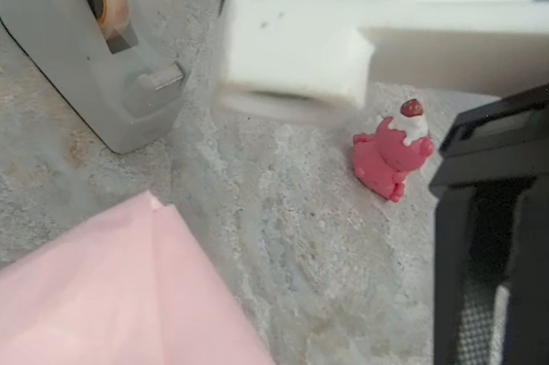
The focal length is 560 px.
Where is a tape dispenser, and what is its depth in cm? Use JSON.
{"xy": [96, 53], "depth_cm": 29.6}
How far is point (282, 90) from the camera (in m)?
0.099
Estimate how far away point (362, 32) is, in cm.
10.0
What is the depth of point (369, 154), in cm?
38.4
